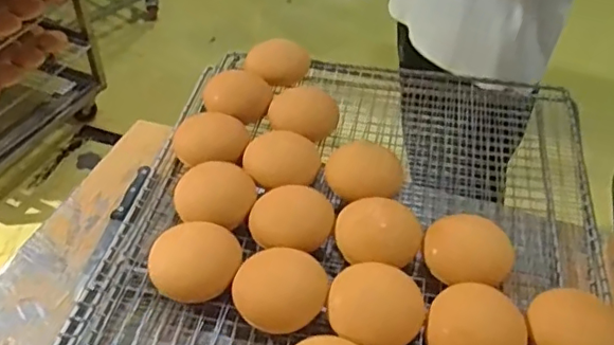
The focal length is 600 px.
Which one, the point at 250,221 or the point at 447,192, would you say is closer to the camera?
the point at 250,221

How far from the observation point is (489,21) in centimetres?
100.0

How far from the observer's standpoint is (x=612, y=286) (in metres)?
0.711

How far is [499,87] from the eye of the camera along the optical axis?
3.081 feet

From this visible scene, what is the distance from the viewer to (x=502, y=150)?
2.797 feet

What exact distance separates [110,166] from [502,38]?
2.164 ft

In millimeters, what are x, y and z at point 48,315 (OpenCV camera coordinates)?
(-288, 159, 670)

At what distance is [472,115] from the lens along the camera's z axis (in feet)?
2.946

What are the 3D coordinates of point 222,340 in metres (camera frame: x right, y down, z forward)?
(-0.089, 0.177, 0.634)

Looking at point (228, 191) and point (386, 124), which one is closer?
point (228, 191)

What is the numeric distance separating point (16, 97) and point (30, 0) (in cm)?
30.8

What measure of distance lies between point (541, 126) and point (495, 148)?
8.6 cm

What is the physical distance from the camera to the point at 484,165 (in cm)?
83.1

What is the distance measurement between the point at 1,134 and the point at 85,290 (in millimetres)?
1383

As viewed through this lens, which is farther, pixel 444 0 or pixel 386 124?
pixel 444 0

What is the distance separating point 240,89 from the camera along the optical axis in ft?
2.812

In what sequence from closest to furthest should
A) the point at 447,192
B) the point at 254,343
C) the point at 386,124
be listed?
the point at 254,343 < the point at 447,192 < the point at 386,124

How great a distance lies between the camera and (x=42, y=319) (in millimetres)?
666

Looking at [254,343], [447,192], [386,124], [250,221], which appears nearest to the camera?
[254,343]

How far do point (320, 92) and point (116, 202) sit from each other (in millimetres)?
315

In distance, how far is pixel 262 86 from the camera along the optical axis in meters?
0.860

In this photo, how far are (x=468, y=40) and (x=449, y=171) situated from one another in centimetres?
32.7

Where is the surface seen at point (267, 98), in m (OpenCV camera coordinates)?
(-0.057, -0.105, 0.863)
